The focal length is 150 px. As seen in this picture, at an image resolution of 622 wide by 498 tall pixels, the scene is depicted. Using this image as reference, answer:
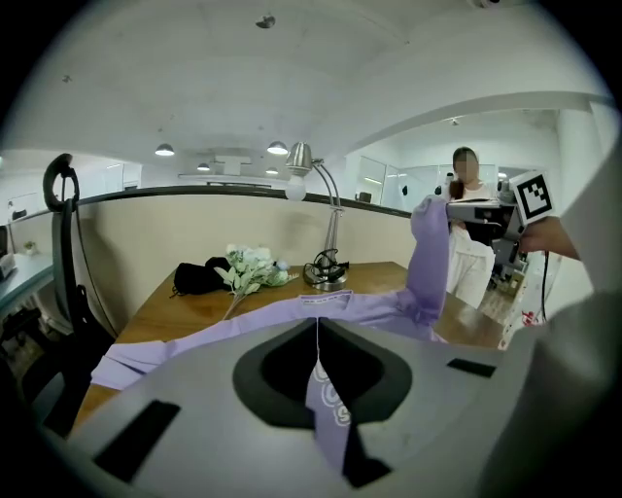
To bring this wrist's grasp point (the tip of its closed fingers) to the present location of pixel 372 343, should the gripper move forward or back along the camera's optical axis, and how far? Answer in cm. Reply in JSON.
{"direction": "back", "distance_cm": 4.6}

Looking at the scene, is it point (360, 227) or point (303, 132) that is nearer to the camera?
point (360, 227)

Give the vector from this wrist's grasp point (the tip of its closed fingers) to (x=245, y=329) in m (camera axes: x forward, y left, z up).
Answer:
(0.125, 0.134, -0.099)

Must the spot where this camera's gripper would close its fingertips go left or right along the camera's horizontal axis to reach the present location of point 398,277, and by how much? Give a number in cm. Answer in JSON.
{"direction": "right", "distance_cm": 35.7}

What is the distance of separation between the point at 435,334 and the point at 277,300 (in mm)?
403

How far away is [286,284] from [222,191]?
14.70 inches

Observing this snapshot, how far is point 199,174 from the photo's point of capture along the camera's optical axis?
3.999 metres

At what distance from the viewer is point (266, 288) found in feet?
1.330

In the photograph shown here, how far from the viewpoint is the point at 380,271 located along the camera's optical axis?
614 millimetres

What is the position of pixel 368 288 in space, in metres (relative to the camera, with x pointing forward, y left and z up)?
(0.473, -0.187, -0.143)

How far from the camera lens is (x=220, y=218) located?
0.437 metres

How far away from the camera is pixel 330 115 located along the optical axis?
2.502m

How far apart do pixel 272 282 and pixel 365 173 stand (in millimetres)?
3766

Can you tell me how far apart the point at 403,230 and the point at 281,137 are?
4.368 meters

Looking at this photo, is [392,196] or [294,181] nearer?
[294,181]

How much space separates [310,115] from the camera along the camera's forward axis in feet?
8.977

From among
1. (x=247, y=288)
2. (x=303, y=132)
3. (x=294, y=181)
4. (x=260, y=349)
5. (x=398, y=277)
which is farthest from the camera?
(x=303, y=132)

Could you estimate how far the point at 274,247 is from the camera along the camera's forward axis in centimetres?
52.6

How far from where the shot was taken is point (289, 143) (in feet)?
12.056

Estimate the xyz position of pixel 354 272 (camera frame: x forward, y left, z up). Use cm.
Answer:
(57.6, -16.2, -10.6)

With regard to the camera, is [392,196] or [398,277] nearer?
[398,277]

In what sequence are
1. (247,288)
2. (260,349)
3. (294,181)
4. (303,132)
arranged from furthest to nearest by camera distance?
(303,132) > (247,288) > (294,181) > (260,349)

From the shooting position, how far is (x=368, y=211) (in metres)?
0.621

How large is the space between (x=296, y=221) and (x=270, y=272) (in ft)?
0.720

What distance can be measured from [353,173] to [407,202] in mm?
1589

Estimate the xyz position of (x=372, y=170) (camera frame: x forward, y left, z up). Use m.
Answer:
(3.348, -1.491, 1.934)

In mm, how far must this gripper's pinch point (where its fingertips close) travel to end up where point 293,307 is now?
218
